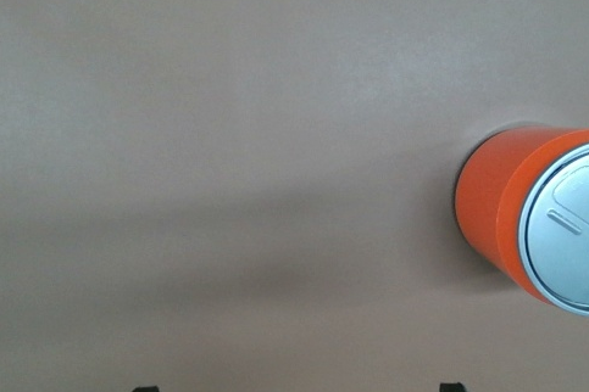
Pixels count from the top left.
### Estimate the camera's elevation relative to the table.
approx. 0.601 m

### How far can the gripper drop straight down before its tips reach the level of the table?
approx. 0.453 m

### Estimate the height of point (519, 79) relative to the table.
approx. 0.000 m

